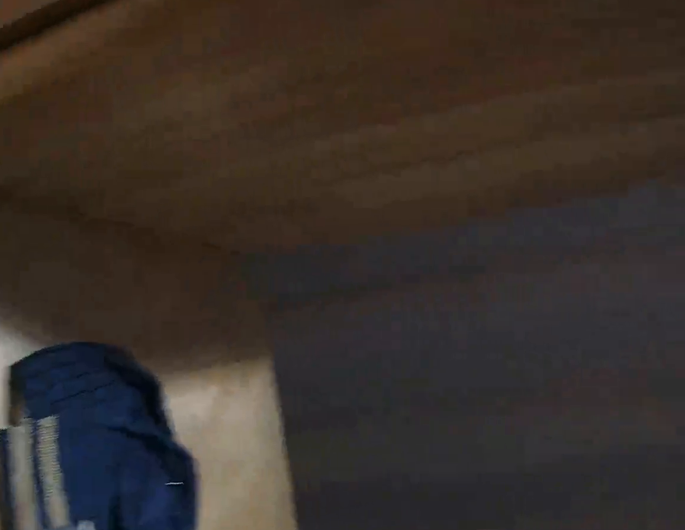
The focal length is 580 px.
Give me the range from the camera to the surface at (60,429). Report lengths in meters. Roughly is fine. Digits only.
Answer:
0.22
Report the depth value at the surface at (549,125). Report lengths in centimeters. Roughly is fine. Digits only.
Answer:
26
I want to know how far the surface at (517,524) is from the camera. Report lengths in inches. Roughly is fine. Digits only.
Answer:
36
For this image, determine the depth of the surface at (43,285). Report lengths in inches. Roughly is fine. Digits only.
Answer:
10
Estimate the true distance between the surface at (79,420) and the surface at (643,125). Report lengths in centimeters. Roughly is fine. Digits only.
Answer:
29
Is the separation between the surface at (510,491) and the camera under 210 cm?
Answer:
Yes
